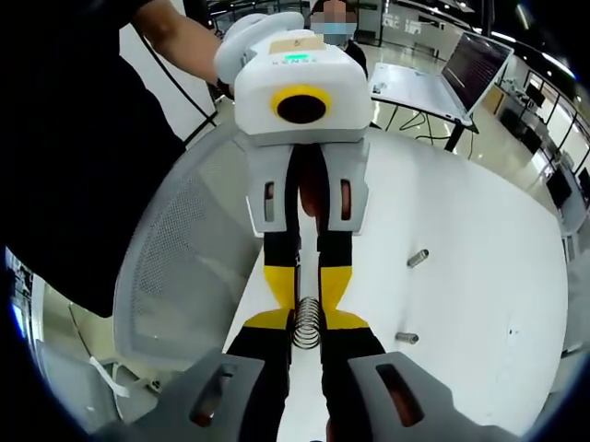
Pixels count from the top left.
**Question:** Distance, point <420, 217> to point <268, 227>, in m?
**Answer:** 0.334m

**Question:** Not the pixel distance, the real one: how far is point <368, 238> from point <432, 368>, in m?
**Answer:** 0.271m

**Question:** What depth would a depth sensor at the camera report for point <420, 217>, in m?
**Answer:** 0.339m

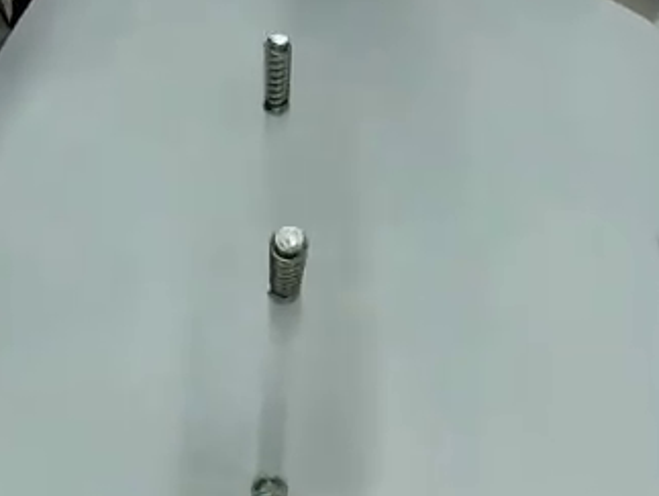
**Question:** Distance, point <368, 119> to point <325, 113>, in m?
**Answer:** 0.028m

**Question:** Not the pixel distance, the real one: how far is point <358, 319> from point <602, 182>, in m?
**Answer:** 0.243m

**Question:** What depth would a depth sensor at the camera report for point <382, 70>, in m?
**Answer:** 0.305m

